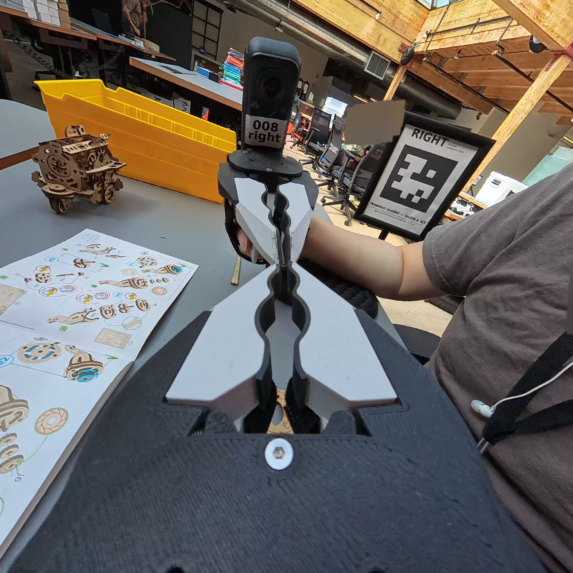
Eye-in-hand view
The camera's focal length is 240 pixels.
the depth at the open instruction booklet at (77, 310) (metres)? About 0.210 metres from the camera.
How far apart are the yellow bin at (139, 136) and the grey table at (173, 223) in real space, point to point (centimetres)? approx 15.8 centimetres
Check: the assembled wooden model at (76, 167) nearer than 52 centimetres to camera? Yes.
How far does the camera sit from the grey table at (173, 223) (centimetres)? Roughly 37.8 centimetres.
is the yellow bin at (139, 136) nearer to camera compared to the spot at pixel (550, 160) Yes.
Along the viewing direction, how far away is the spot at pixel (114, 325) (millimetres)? Around 213 millimetres.
